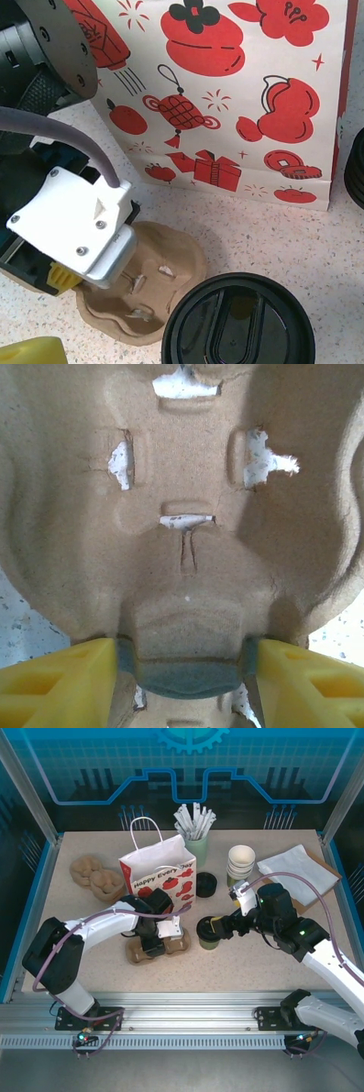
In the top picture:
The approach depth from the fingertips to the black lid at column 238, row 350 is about 7.6 centimeters.
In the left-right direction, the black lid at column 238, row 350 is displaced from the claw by 0.3 centimeters to the right.
